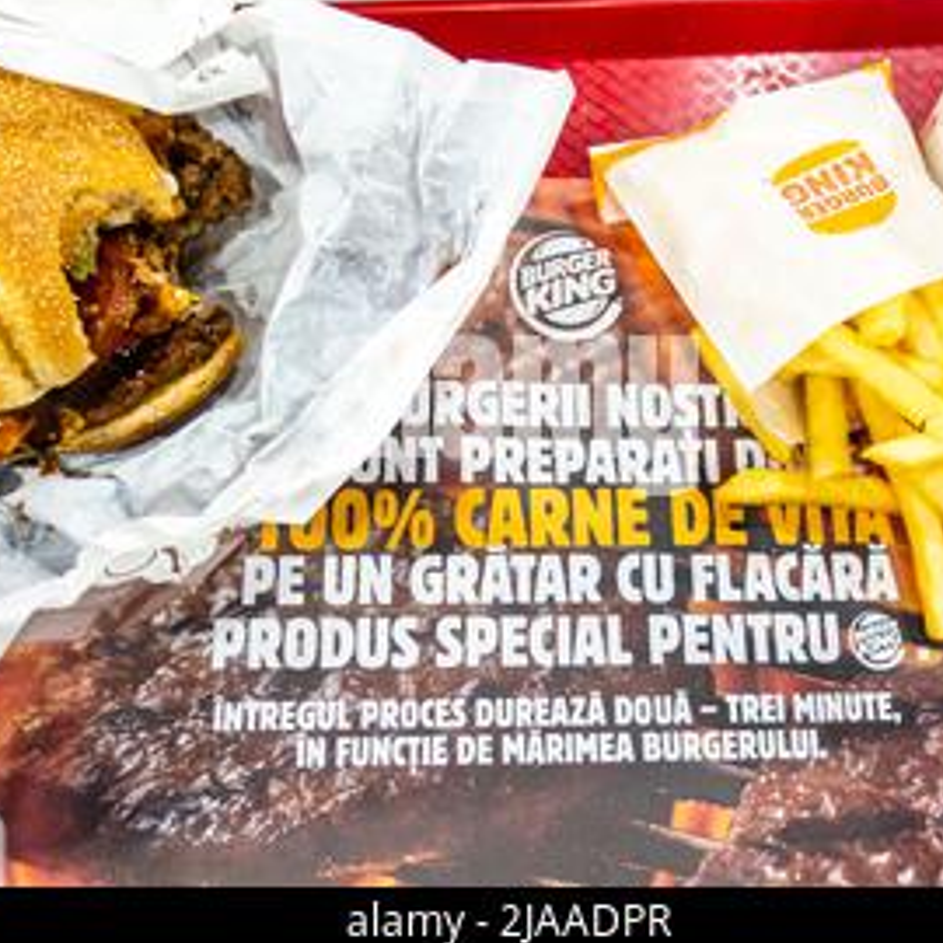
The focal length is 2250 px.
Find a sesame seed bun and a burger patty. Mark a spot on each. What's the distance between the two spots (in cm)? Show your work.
Sesame seed bun: at (19, 186), depth: about 58.9 cm
Burger patty: at (127, 305), depth: about 61.3 cm
Difference in the image plane: about 3.8 cm
Depth difference = 61.3 - 58.9 = 2.4 cm
Straight-line distance = sqrt(difference in the image plane^2 + depth difference^2) = sqrt(3.8^2 + 2.4^2) = 4.5 cm
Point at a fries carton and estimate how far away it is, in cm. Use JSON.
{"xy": [791, 214], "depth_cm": 65.3}
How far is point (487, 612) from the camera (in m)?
0.646
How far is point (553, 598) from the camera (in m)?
0.648
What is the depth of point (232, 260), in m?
0.666
